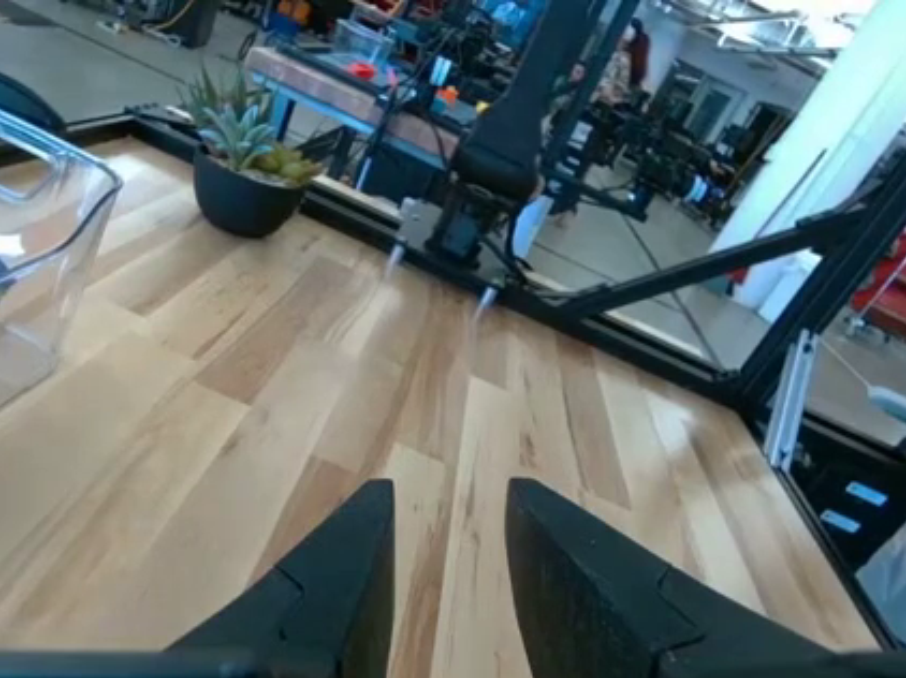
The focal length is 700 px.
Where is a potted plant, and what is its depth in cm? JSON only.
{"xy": [254, 174], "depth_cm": 60.2}
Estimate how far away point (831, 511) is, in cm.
82.5
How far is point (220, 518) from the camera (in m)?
0.329
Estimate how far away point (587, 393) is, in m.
0.646
